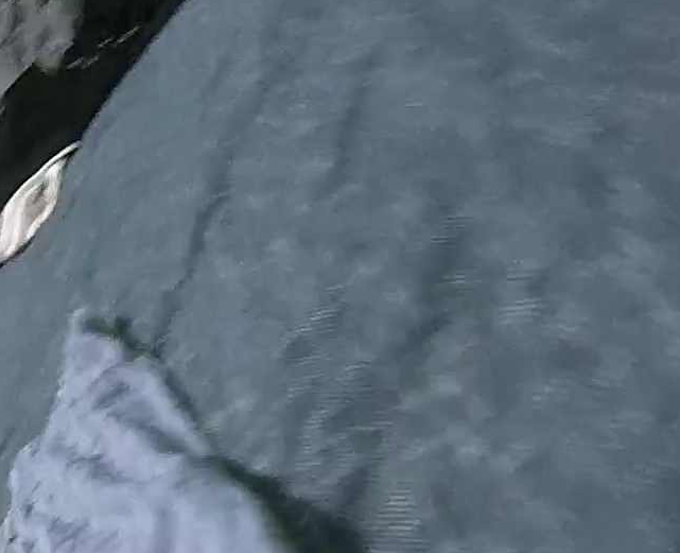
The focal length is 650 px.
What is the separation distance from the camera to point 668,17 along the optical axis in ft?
0.468

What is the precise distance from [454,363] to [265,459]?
0.213 ft

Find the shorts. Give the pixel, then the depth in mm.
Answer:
[135, 495], 199 mm

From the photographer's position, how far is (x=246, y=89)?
303mm

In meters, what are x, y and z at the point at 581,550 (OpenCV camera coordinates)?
(0.044, 0.048, 0.105)

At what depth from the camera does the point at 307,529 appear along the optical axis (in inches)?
6.21

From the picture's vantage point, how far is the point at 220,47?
0.374 meters

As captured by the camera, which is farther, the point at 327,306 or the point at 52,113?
the point at 52,113

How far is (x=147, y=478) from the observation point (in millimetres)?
200

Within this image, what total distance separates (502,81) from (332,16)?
12.5 cm

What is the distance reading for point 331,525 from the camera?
0.502 feet

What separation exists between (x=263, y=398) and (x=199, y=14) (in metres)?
0.363

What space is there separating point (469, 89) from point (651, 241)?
0.274ft

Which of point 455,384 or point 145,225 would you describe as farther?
point 145,225

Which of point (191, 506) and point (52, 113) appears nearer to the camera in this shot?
point (191, 506)

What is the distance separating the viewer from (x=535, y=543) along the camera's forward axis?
0.114 m

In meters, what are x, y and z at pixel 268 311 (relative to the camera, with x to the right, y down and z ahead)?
(-0.023, 0.011, 0.211)

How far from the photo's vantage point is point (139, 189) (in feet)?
1.175
